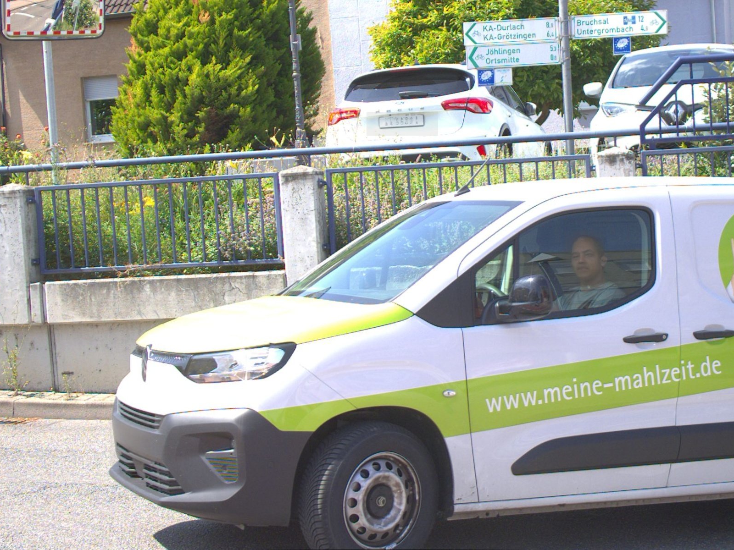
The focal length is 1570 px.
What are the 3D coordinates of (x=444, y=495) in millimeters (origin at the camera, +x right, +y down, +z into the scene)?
(346, 980, 7026)

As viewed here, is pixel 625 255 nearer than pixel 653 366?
No

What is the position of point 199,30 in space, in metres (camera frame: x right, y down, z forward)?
(-3.11, -4.52, 29.13)

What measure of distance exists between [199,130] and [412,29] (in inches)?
177

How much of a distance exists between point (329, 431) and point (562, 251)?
1423mm

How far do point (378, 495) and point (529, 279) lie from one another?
1270mm

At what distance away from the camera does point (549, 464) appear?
7.17 meters

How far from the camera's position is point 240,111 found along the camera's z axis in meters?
28.5

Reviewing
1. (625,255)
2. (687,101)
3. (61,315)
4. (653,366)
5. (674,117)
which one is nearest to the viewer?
(653,366)

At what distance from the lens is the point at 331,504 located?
6.93m

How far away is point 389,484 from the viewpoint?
685 centimetres

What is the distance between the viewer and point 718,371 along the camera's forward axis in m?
7.49

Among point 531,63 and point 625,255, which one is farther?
point 531,63

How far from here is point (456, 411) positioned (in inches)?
276

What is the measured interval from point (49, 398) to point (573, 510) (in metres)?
6.93

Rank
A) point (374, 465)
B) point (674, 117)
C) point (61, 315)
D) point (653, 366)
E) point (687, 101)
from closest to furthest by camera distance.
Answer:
point (374, 465), point (653, 366), point (674, 117), point (61, 315), point (687, 101)

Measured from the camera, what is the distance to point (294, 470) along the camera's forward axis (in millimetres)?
6828

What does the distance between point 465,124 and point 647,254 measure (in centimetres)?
746

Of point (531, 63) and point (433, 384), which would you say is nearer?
point (433, 384)

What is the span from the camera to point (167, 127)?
29002 millimetres

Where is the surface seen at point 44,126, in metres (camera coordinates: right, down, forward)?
(-7.35, -3.36, 35.89)

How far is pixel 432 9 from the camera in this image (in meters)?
26.9

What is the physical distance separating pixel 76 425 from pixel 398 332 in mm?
6310
